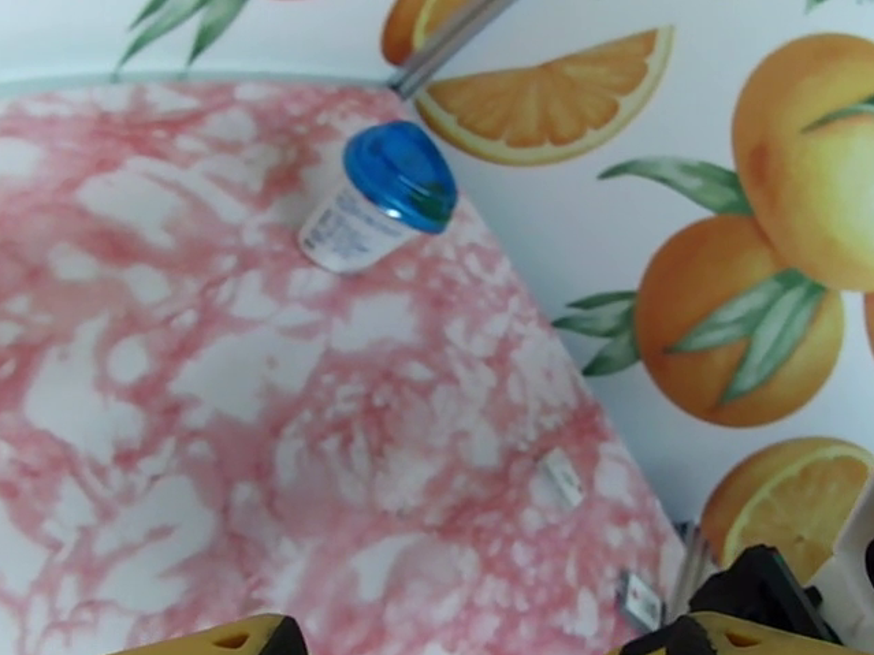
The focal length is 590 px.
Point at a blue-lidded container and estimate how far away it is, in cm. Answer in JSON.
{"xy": [394, 194], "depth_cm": 37.6}
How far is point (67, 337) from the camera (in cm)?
25.7
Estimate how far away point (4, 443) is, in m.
0.205
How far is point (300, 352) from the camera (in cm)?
38.9
